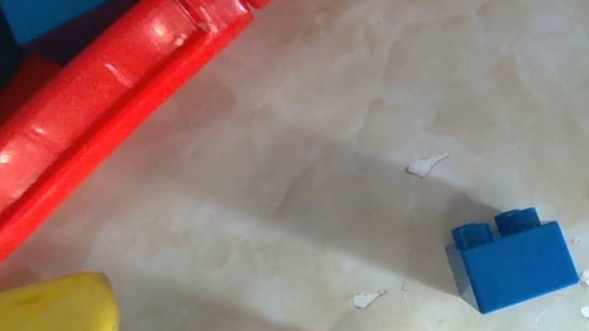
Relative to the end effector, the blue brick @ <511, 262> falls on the right.
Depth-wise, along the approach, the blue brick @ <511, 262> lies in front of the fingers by 1.8 in.
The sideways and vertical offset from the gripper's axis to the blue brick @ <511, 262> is 1.8 in right and 1.2 in down.
